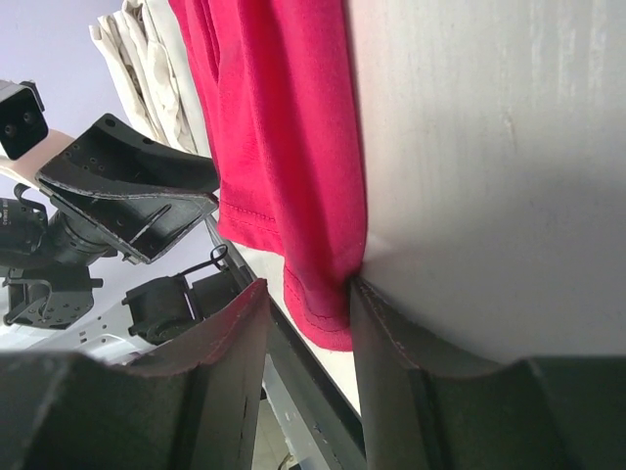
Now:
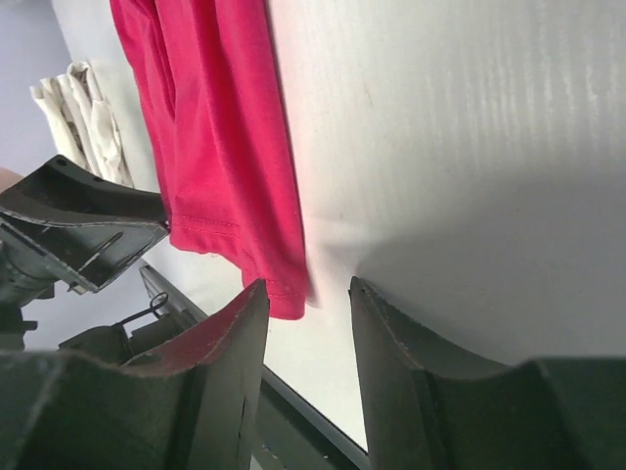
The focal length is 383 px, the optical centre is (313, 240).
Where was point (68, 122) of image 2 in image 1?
[127, 66]
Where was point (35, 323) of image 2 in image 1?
[101, 281]
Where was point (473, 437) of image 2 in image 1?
on the gripper
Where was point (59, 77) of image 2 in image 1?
[115, 15]
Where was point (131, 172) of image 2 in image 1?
[190, 123]
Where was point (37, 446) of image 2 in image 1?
on the gripper
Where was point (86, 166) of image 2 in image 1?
[145, 114]
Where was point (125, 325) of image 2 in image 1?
[187, 276]
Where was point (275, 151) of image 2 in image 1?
[338, 164]
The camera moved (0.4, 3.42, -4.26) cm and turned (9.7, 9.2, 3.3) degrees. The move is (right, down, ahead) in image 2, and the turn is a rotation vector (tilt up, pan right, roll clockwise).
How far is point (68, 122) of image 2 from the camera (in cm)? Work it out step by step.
Same point in image 1: (127, 66)
Lens distortion: small
Without the rotation = (127, 66) rotated by (-9.7, -9.2, -3.3) degrees = (50, 140)
Disparity in x = 50 - 68 = -18 px
Pixels from centre = 50 - 313 = -263 px
Depth = (focal length * move right - pixels from centre * move ahead) / disparity = (383 * 0.4 - (-263) * (-4.26)) / (-18) = (153.2 - 1120.38) / (-18) = -967.18 / (-18) = 53.7 cm
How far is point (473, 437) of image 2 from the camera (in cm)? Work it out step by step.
Same point in image 1: it moves with the camera, so can't triangulate
Depth ≈ 4.5 cm
